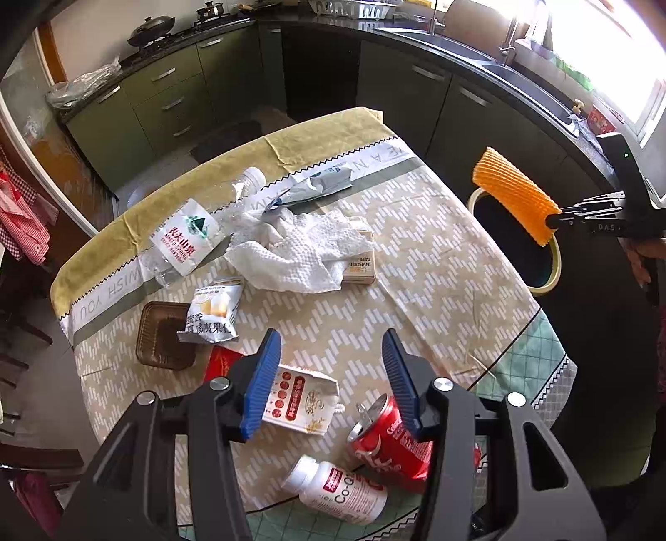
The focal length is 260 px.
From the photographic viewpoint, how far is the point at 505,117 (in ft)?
1.589

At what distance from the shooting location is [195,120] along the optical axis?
1.272 m

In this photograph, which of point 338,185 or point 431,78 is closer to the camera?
point 338,185

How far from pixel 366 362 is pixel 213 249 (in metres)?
0.216

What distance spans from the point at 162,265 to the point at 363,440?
11.61 inches

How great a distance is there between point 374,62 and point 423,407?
104.5 centimetres

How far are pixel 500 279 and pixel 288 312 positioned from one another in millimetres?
261

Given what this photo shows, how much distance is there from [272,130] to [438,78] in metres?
1.232

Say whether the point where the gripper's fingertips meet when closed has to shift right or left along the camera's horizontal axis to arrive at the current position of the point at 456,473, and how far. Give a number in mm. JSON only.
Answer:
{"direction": "right", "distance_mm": 30}

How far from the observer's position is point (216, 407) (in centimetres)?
6.6

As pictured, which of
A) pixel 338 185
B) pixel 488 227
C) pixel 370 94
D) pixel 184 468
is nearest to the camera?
pixel 184 468

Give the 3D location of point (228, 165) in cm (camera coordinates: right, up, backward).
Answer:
(-14.5, 15.1, -32.1)

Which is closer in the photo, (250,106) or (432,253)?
(432,253)

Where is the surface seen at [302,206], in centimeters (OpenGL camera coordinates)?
(-3.5, 8.3, -31.3)

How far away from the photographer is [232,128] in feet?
4.993

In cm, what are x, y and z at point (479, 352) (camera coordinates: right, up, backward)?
(16.3, -8.7, -23.7)

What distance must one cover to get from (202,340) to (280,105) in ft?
5.614

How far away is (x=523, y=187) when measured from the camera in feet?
0.749

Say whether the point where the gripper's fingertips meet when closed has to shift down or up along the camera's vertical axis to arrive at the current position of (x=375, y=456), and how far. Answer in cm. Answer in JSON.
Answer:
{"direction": "down", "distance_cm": 10.1}

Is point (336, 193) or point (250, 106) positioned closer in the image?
point (336, 193)

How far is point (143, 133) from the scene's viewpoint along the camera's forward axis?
107.0 centimetres

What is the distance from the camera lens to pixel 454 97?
577mm

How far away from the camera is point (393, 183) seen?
337mm

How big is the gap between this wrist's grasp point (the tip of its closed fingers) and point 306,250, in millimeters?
128

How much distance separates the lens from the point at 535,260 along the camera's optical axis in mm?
415

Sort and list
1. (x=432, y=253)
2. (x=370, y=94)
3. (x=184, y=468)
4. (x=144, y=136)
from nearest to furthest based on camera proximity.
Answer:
(x=184, y=468) → (x=432, y=253) → (x=370, y=94) → (x=144, y=136)

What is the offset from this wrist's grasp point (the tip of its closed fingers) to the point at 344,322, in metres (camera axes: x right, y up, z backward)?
(0.015, -0.015, -0.122)
